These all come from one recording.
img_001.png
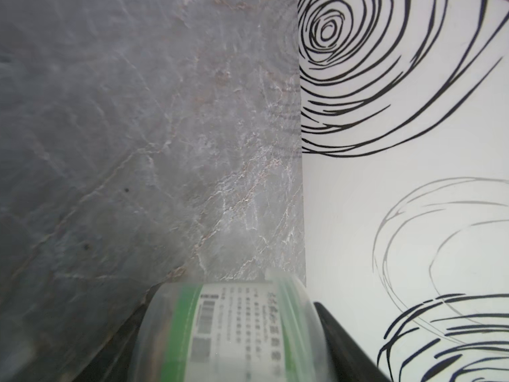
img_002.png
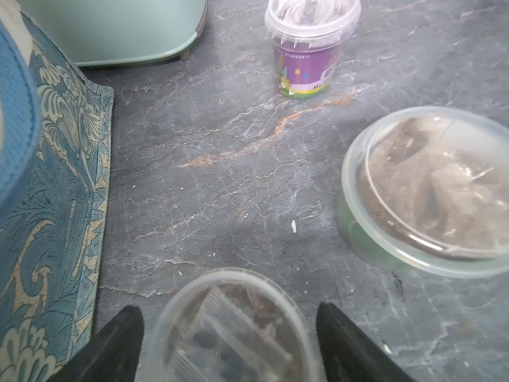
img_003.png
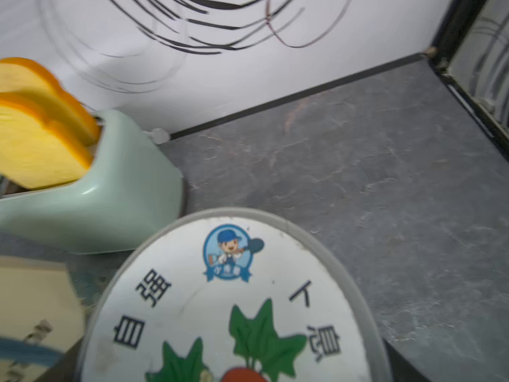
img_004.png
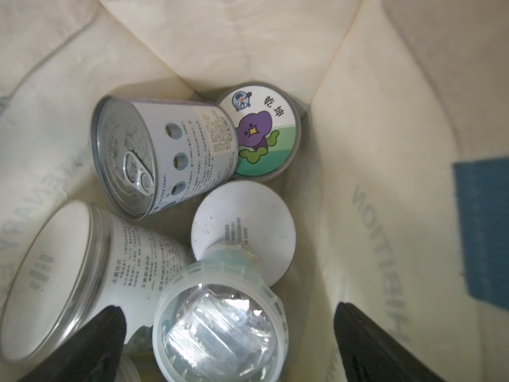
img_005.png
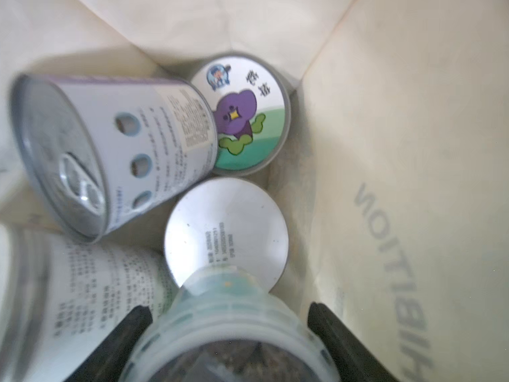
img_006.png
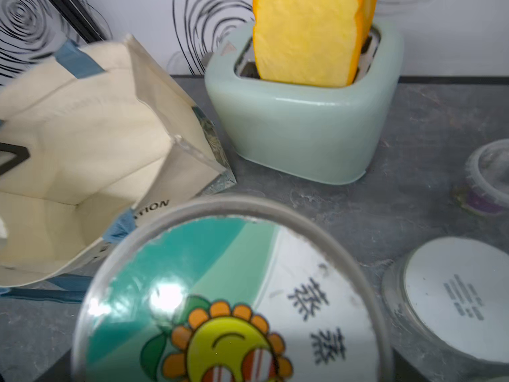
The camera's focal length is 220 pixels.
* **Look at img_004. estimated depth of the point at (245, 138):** 19.5 centimeters
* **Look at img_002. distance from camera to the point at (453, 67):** 22.0 centimeters
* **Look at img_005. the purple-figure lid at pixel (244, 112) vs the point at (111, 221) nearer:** the point at (111, 221)
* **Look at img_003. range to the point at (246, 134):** 40.4 centimeters
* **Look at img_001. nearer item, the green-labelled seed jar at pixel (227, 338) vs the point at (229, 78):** the green-labelled seed jar at pixel (227, 338)
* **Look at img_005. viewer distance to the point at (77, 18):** 8.2 centimeters
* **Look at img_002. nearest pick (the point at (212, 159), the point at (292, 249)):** the point at (292, 249)
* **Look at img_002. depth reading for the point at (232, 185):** 18.8 centimeters
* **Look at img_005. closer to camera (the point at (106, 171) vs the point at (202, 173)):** the point at (106, 171)
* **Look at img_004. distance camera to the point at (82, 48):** 10.7 centimeters
